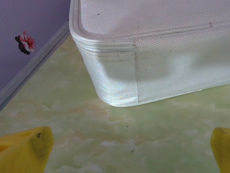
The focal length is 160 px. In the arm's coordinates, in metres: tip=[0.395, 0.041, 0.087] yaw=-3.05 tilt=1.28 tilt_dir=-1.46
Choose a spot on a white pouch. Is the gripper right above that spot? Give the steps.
White pouch: at (170, 39)
Spot straight below the gripper: (136, 162)
Offset right in the picture ~ 0.031 m
Offset up in the picture ~ 0.064 m
Picture right, in the arm's axes = (cos(yaw), sin(yaw)) = (cos(-3.05), sin(-3.05)) = (-0.996, -0.091)
Picture up, in the arm's axes = (-sin(yaw), cos(yaw)) = (0.091, -0.996)
Move = offset right * picture right + offset up * picture up = 0.031 * (-0.996, -0.091) + 0.064 * (0.091, -0.996) = (-0.025, -0.067) m
New position = tip + move = (0.395, 0.041) + (-0.025, -0.067) = (0.370, -0.026) m
Distance to move = sqrt((-0.025)**2 + (-0.067)**2) = 0.072 m
Lined up (within 0.02 m)? 0.072 >= 0.02, so no
